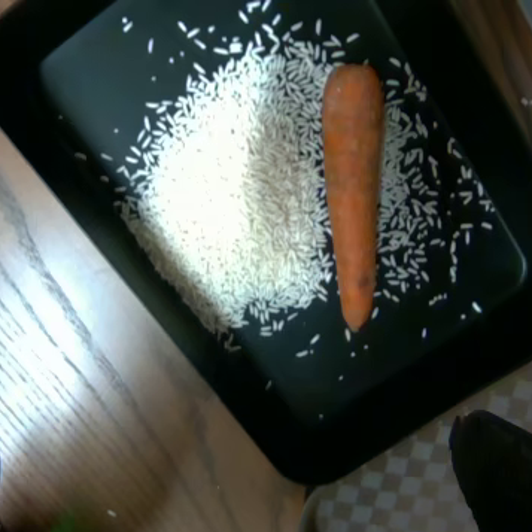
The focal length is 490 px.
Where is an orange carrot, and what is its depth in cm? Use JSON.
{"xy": [352, 91], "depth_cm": 21.6}
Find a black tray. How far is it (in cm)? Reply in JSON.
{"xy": [325, 419], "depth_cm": 28.5}
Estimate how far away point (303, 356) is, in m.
0.276
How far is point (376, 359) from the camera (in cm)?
27.8
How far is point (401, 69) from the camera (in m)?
0.242
